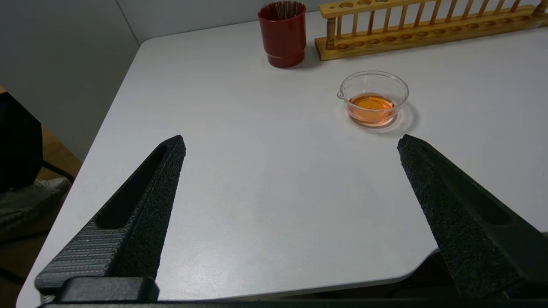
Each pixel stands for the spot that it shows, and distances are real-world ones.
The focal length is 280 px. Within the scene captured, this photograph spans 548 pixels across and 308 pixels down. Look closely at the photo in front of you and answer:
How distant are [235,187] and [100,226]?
0.269 metres

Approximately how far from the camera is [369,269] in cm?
26.0

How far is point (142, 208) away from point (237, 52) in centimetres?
52.2

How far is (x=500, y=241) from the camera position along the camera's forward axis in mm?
69

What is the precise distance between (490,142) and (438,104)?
0.268 feet

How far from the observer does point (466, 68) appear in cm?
41.9

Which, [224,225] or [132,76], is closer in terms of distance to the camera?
[224,225]

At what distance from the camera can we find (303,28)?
0.461 meters

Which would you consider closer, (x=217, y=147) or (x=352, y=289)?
(x=352, y=289)

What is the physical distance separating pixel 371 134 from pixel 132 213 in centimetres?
33.9

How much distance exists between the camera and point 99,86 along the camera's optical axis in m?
0.786

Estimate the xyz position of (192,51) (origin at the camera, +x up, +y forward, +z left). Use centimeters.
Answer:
(21.5, 59.0, 17.0)

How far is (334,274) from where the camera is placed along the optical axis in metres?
0.262

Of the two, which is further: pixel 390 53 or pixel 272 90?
pixel 390 53

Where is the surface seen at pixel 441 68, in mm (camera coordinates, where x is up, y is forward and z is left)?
(130, 426, -266)

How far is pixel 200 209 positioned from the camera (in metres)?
0.331

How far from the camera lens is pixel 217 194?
0.342 m
